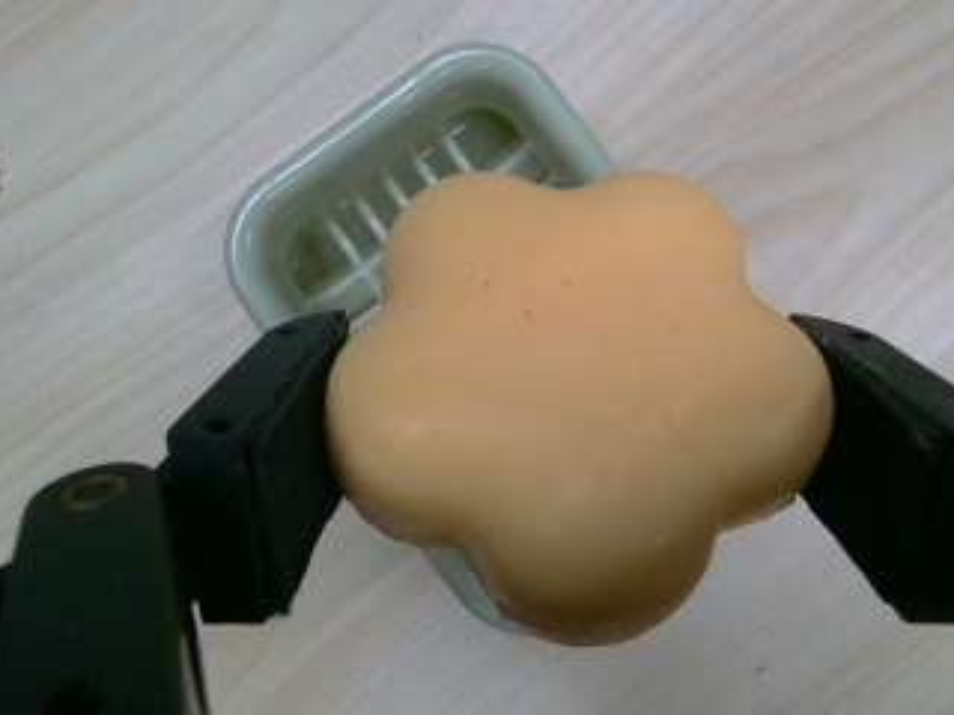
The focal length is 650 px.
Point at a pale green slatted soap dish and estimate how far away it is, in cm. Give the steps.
Pixel: (475, 114)
Edge pixels: (237, 288), (557, 93)
Size in the image = sqrt((557 - 237)^2 + (288 - 93)^2) = 375 px
True size: about 8.4 cm
Distance = focal length * true size / size in the image = 650 * 8.4 / 375 = 14.6 cm
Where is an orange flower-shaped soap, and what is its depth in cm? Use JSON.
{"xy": [579, 397], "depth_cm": 7.1}
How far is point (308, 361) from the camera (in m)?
0.083
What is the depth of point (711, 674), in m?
0.177
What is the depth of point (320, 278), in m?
0.163
